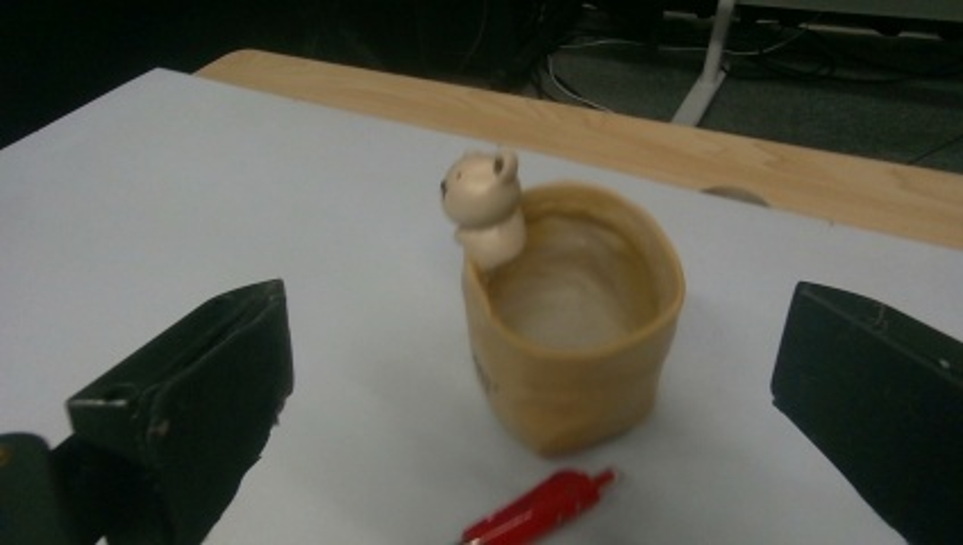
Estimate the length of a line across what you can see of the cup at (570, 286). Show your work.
True size: about 9.6 cm
Edge pixels: (546, 187), (608, 436)
Apparent size = sqrt((608 - 546)^2 + (436 - 187)^2) = 257 px
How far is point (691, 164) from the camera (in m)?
0.34
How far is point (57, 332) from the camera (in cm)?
26.9
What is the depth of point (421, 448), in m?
0.20
